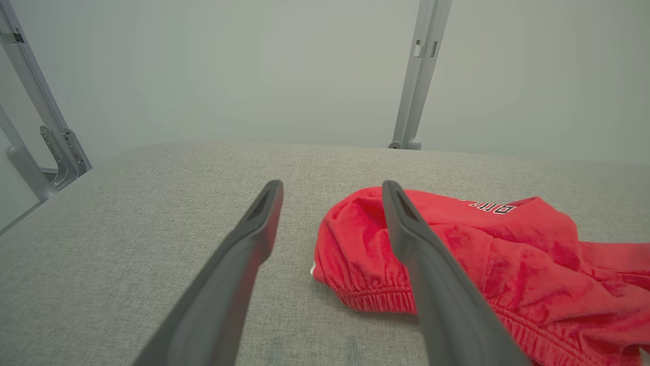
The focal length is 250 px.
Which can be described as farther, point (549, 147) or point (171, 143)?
point (549, 147)

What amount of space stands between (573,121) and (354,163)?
0.75 metres

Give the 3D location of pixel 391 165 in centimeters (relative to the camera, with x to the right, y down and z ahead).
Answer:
(9.4, -1.1, 35.5)

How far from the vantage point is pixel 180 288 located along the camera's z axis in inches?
7.53

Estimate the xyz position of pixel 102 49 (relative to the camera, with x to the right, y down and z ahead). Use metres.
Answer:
(-0.556, -0.306, 0.583)

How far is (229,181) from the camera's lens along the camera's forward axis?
307mm

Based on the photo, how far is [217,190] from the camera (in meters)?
0.29

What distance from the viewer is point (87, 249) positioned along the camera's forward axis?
0.22m

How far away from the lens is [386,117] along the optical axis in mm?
674

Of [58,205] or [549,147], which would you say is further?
[549,147]

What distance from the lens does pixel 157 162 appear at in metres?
0.35

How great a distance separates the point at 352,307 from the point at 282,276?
0.06m

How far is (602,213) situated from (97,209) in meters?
0.59

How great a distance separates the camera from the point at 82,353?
15.1cm

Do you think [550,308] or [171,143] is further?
[171,143]

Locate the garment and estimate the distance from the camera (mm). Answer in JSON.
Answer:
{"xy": [482, 244], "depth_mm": 162}

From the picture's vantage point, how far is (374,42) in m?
0.57

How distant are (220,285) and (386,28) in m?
0.63
